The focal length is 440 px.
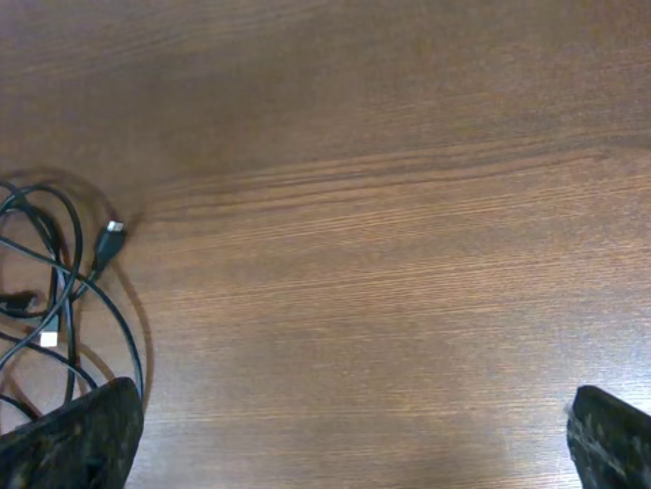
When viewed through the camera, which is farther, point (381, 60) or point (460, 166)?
point (381, 60)

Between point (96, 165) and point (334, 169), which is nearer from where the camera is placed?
point (334, 169)

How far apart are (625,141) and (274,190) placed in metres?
0.282

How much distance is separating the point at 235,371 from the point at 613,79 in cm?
38.4

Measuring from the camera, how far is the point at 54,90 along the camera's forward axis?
1.510 feet

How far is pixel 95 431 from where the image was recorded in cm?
8.2

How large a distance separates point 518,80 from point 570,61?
1.64 inches

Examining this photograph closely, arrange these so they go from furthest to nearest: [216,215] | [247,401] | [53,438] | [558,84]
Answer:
[216,215]
[247,401]
[558,84]
[53,438]

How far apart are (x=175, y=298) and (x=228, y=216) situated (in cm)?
8.6

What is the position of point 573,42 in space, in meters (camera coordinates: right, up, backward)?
(0.196, 0.160, -0.333)

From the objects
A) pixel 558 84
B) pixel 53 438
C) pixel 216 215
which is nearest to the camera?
pixel 53 438

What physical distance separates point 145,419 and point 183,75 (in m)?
0.313

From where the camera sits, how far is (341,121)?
0.376 metres

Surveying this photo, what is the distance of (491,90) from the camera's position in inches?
13.61

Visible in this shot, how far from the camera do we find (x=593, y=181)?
319 mm

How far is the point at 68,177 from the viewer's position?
1.456 ft

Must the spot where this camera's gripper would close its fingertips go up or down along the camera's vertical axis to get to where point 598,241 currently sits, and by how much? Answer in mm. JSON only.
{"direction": "up", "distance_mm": 37}

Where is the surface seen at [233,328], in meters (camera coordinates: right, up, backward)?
(-0.077, -0.071, -0.382)

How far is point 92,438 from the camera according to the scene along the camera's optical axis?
0.081 m

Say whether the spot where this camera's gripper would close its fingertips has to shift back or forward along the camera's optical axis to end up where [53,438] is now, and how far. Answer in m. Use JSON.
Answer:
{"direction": "back", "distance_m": 0.023}

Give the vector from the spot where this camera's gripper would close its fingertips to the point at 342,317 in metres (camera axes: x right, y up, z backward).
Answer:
(0.007, -0.024, -0.264)

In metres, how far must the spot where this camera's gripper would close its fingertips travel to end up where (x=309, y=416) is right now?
0.283

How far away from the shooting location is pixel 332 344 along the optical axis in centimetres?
35.9

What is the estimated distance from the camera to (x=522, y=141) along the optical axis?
335 millimetres

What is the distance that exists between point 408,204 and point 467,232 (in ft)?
0.169

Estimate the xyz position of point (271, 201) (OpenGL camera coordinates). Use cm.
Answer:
(-4.5, 3.7, -38.5)
